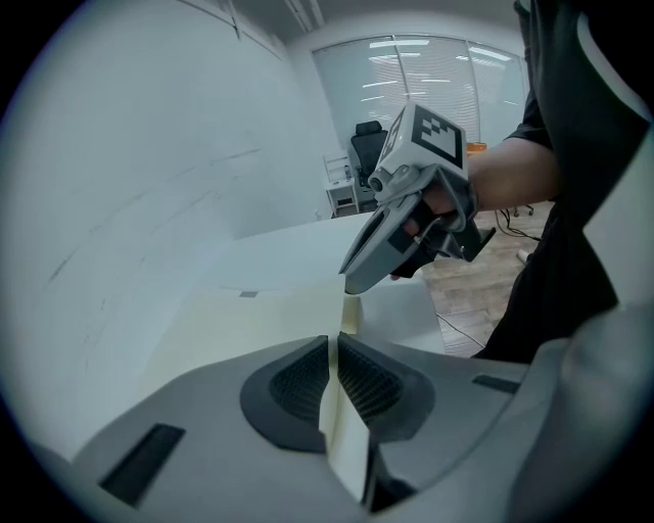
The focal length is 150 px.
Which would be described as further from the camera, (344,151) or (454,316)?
(344,151)

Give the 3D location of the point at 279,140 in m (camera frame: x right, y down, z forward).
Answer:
(-0.365, -0.887, 0.940)

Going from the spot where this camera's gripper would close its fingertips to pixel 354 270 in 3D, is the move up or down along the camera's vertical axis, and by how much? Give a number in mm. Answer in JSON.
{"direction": "up", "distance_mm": 45}

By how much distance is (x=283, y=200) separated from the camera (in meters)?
0.967

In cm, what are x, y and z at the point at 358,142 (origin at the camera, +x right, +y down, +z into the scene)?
(39.1, -158.7, 175.5)

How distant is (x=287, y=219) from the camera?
0.999 m

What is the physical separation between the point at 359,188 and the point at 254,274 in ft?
7.621

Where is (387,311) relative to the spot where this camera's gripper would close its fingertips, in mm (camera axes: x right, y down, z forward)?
(75, 18, 94)

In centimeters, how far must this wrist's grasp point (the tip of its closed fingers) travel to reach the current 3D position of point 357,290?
4.5

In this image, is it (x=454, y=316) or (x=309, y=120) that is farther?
(x=309, y=120)

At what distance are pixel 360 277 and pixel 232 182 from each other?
0.716 meters

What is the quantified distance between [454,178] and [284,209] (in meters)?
0.994

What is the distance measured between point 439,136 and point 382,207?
94 millimetres

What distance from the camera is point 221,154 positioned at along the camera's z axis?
496 millimetres

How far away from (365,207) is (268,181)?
168.2cm

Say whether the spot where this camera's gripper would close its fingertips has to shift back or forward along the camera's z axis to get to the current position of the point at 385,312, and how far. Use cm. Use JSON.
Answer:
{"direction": "forward", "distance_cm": 9.3}

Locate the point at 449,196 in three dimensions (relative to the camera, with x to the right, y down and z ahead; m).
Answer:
(0.101, -0.054, 0.106)

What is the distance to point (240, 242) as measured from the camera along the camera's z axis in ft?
1.707

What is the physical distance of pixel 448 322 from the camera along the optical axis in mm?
814

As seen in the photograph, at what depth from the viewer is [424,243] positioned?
154 mm

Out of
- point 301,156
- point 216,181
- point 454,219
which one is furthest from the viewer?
point 301,156

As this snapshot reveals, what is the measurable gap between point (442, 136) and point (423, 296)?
0.660 ft

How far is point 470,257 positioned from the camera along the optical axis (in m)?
0.128

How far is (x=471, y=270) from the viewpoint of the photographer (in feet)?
3.337

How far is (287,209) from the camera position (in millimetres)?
1013

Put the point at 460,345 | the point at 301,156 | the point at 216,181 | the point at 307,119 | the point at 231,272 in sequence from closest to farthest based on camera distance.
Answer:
the point at 231,272 < the point at 216,181 < the point at 460,345 < the point at 301,156 < the point at 307,119

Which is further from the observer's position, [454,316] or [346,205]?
[346,205]
